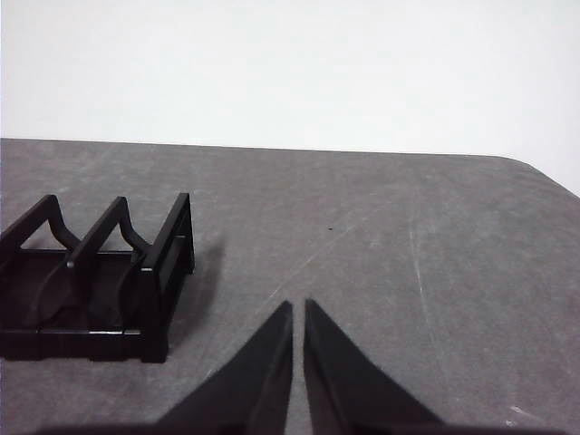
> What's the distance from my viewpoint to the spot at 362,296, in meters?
0.361 m.
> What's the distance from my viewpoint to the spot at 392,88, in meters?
0.679 m.
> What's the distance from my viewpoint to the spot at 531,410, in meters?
0.265 m.
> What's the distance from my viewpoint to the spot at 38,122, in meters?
0.697 m.
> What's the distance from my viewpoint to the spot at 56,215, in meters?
0.344 m.
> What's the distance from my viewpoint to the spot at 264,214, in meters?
0.493 m.
